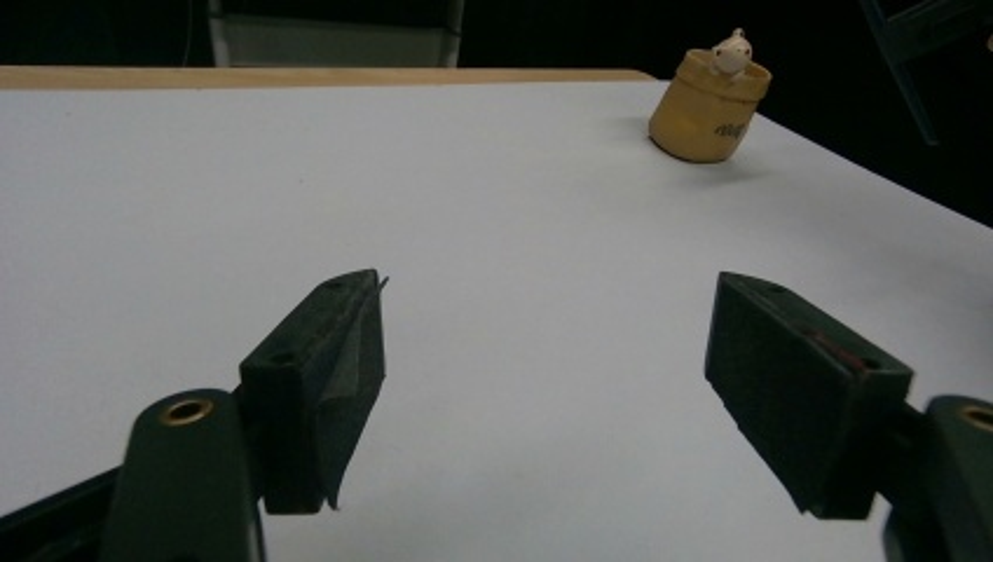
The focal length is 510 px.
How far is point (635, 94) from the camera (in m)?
0.595
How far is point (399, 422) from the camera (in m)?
0.195
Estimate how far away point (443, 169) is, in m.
0.358
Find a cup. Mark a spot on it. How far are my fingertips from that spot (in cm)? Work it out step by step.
Where the fingertips would meet: pixel (540, 315), depth ≈ 11.4 cm
Cup: pixel (708, 106), depth ≈ 42.1 cm
Forward = object depth − fingertip depth = 42.1 − 11.4 = 30.7 cm
Right of the fingertips ≈ 16.6 cm
Down from the fingertips ≈ -15.3 cm
Total distance = √(forward² + right² + down²) = √(30.7² + 16.6² + (-15.3)²) = 38.1 cm
